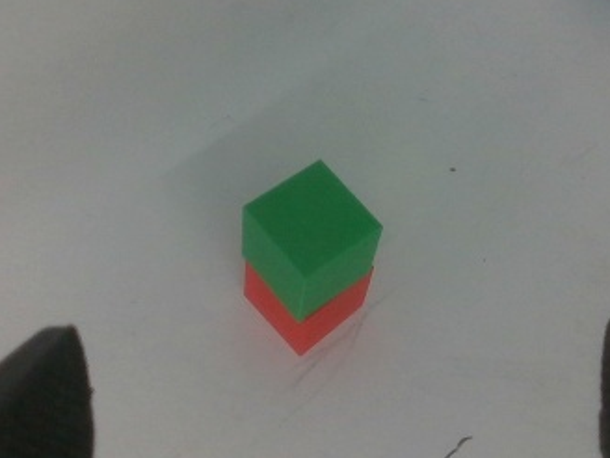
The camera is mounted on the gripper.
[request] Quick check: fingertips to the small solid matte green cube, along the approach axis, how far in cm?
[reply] 25.5 cm more.
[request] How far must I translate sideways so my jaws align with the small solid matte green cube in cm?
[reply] 1.1 cm to the left, more or less.
